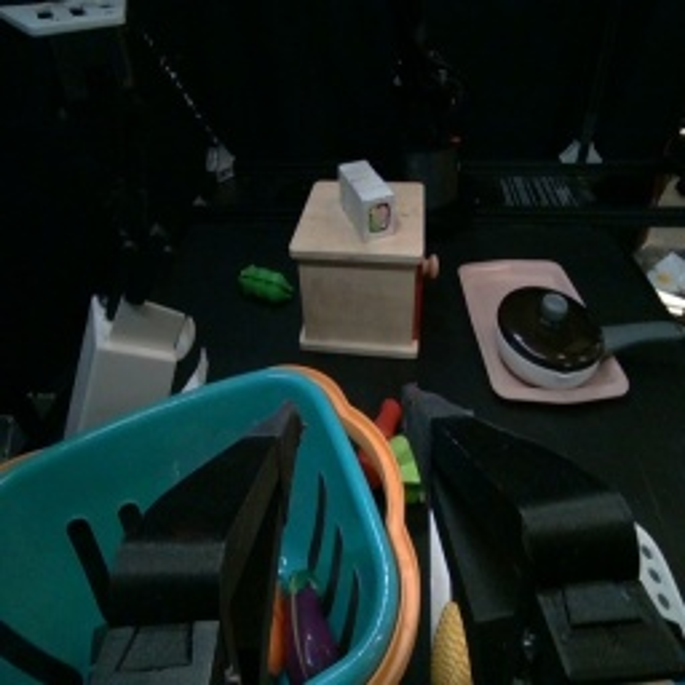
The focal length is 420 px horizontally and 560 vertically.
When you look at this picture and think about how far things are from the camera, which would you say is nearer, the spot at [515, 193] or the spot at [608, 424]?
The spot at [608, 424].

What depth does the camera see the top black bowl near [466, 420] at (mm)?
I can't spot any top black bowl.

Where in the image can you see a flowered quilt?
This image doesn't seem to have a flowered quilt in it.

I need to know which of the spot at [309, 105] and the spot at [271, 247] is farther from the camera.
The spot at [309, 105].

